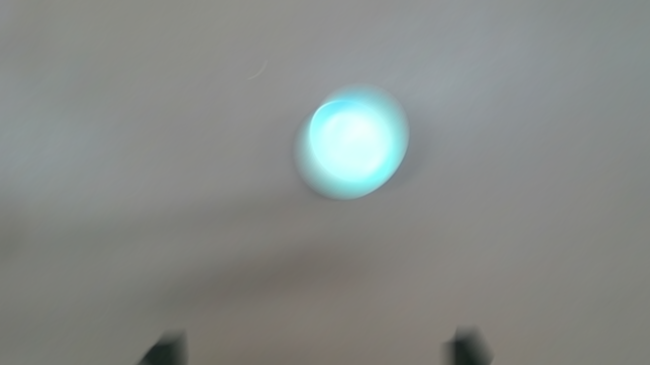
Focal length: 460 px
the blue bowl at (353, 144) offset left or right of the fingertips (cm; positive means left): -2.4
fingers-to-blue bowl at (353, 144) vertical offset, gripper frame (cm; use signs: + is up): 5.6
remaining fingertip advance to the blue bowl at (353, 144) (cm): 43.1
